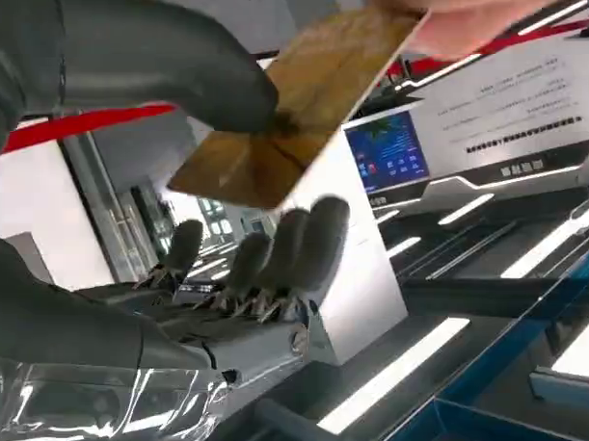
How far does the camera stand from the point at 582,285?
10.686ft

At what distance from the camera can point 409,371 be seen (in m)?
2.892

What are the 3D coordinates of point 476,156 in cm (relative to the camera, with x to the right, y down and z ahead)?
(283.5, -99.9, 666.4)

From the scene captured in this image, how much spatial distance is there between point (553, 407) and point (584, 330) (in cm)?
57.5

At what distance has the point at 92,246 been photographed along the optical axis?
2.917 meters

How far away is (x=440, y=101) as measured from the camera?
263.85 inches

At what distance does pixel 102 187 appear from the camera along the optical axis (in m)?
3.064

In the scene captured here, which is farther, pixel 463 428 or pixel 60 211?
pixel 60 211

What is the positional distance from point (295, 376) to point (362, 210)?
1579 mm

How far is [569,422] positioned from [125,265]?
2940 mm

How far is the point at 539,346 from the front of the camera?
2.767 metres

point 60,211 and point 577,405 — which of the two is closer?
point 577,405

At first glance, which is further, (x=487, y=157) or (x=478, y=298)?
(x=487, y=157)

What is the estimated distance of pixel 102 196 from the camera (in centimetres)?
306.1

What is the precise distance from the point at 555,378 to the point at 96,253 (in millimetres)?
2921

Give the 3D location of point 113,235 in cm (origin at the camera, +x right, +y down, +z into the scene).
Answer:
(-137.7, 11.4, 309.3)

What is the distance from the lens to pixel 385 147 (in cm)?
668.3

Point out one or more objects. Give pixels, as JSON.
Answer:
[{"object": "golden-brown card", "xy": [297, 109]}]
